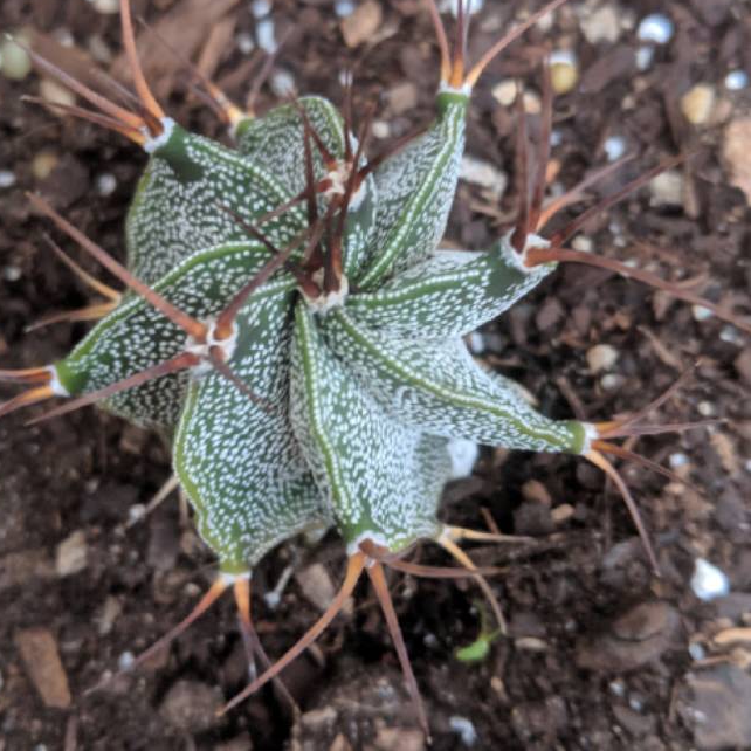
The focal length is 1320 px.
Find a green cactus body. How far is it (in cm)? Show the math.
Pixel: (305, 352)
Endpoints: (179, 128), (418, 535)
Apparent size = sqrt((418 - 179)**2 + (535 - 128)**2) = 472 px
Real size ~ 4.2 cm
Distance = focal length * real size / apparent size = 1320 * 4.2 / 472 = 11.7 cm
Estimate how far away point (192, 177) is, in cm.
11.8
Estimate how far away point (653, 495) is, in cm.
13.8
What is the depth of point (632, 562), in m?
0.14
